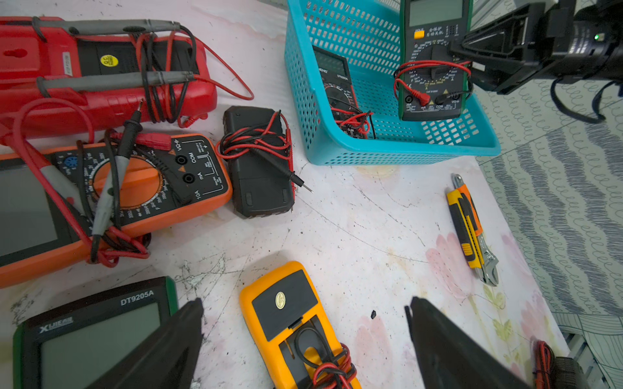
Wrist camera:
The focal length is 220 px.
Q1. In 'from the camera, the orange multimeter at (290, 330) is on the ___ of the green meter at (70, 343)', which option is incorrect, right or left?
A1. left

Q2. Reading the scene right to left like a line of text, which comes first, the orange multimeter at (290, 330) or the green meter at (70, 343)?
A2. the orange multimeter

